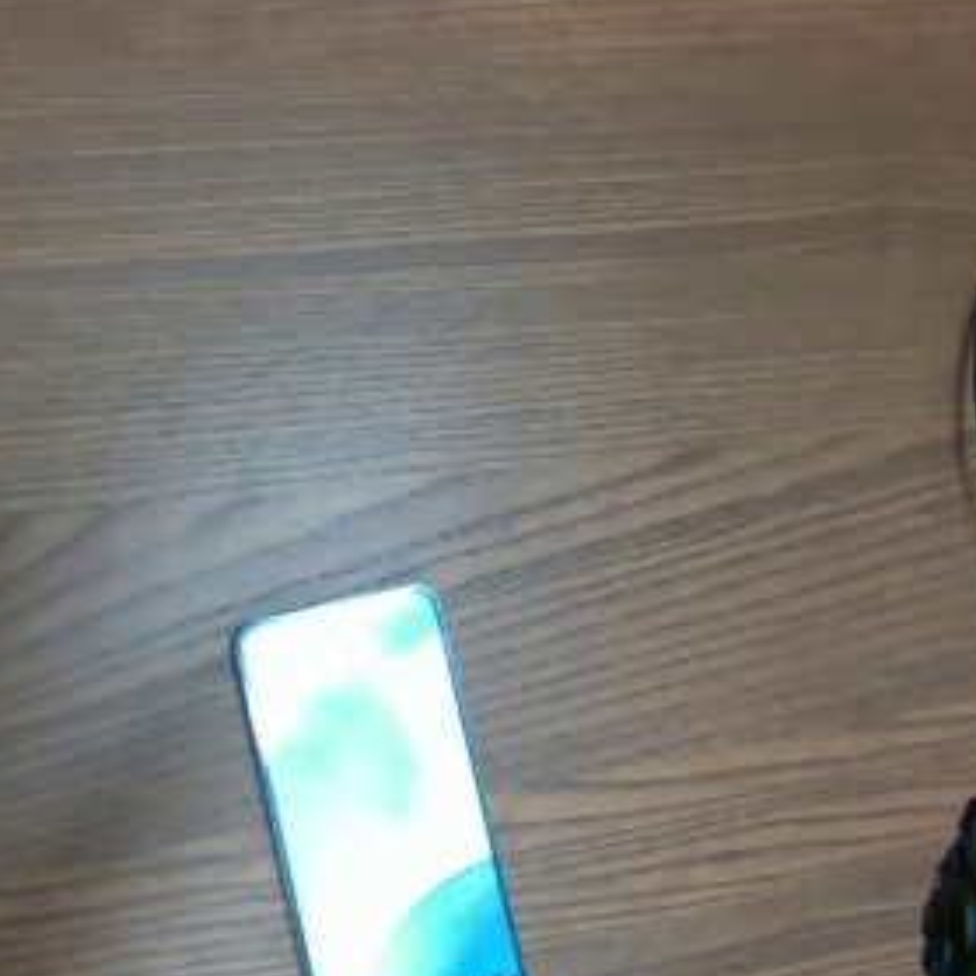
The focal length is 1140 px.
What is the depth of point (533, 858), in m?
0.420
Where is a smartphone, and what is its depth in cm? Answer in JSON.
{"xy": [404, 928], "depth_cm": 39.6}
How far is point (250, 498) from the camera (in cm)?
41.7
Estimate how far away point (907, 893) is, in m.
0.457
